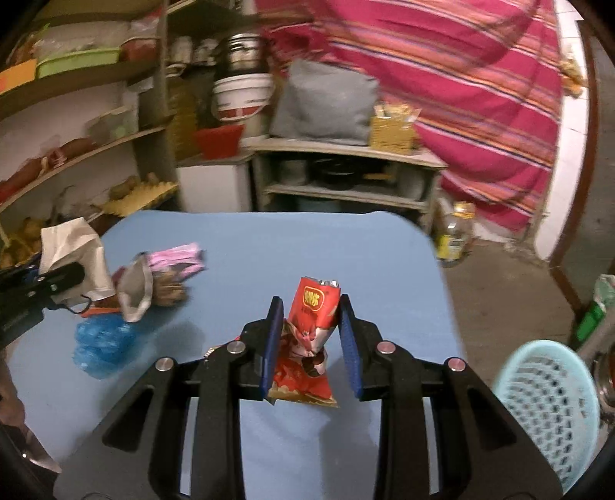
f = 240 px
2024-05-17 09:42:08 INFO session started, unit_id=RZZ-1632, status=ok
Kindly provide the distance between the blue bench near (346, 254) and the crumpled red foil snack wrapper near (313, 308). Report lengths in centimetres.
26.7
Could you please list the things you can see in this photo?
I can see a table, a red wrapper, some crumpled packaging, a blue plastic bag, black gripper fingers, shelves with containers, a striped cloth, a bottle and a pale basket.
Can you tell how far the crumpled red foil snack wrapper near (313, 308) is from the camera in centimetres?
11.1
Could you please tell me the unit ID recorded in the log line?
It is RZZ-1632.
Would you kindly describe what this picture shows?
A black gripper reaches over a table with pieces of packaging on it, in a cluttered room with storage shelves and a striped cloth hanging at the back.
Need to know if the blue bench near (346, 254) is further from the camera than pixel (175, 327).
yes
